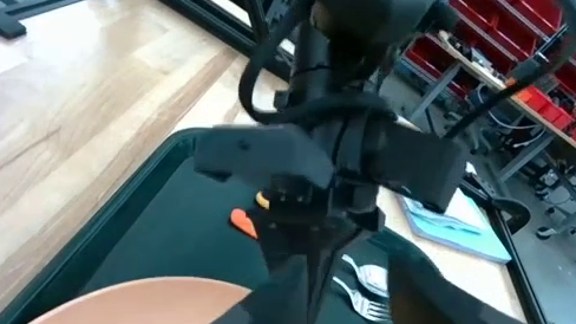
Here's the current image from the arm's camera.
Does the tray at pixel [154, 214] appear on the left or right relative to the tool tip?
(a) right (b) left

b

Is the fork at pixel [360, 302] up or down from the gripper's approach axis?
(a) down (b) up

a

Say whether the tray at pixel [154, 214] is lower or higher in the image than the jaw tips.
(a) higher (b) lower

a

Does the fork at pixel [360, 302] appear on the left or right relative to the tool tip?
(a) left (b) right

b

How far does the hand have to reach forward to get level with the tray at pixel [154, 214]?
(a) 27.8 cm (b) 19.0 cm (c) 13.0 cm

b

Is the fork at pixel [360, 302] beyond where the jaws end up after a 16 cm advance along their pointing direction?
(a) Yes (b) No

a

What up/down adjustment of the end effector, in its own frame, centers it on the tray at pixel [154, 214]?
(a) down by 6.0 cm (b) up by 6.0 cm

a

